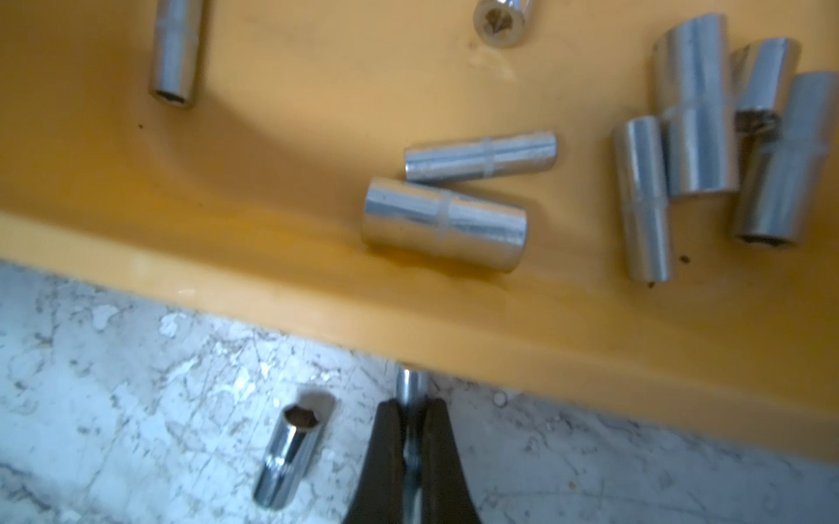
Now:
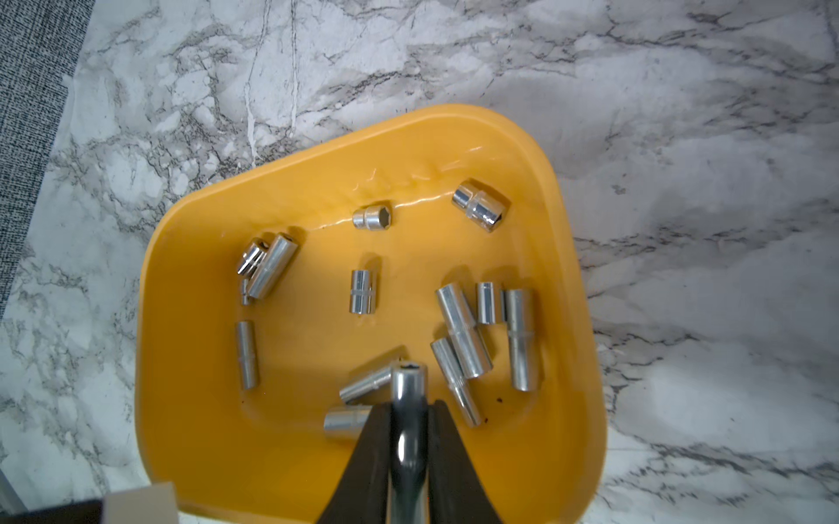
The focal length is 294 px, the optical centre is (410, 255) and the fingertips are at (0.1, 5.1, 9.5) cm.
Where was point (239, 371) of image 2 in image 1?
[150, 49]
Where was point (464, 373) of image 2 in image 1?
[673, 185]
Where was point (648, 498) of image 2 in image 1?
out of view
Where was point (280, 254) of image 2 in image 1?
out of view
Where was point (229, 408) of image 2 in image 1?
[105, 120]
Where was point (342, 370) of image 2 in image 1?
[391, 135]
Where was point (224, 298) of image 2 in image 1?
out of view
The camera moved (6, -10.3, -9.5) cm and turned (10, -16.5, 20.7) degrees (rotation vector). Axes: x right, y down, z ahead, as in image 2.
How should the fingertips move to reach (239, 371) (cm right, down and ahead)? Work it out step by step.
Match in image 1: (150, 49)
Lens distortion: small
Corrected for the turn = (150, 49) rotated by (-10, 16.5, -20.7) degrees = (251, 210)
Disparity in y = 210 − 371 = -161 px
Pixels from centre = 210 − 255 = -45 px
Depth = (focal length × move down − pixels from centre × move ahead) ÷ disparity = (294 × (-10.3) − (-45) × (-9.5)) ÷ (-161) = (-3028.2 − 427.5) ÷ (-161) = -3455.7 ÷ (-161) = 21.5 cm
Right of the camera ≈ -12.5 cm
Down from the camera ≈ 7.9 cm
Offset = (right, down, depth) − fingertips = (-12.5, 7.9, 21.5) − (0.1, 5.1, 9.5) = (-12.6, 2.8, 12.0) cm
Between the fingers? no
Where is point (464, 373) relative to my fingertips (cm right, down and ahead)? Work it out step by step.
Match in image 1: (673, 185)
Lens distortion: small
Corrected for the turn = (673, 185) rotated by (-10, 16.5, -20.7) degrees = (800, 90)
Disparity in x = 800 − 464 = 336 px
Pixels from centre = 800 − 410 = 390 px
Depth = (focal length × move right − pixels from centre × move ahead) ÷ disparity = (294 × 6 − 390 × (-9.5)) ÷ 336 = (1764 − (-3705)) ÷ 336 = 5469 ÷ 336 = 16.3 cm
Right of the camera ≈ 3.0 cm
Down from the camera ≈ 6.1 cm
Offset = (right, down, depth) − fingertips = (3.0, 6.1, 16.3) − (0.1, 5.1, 9.5) = (2.9, 1.0, 6.8) cm
Between the fingers? no
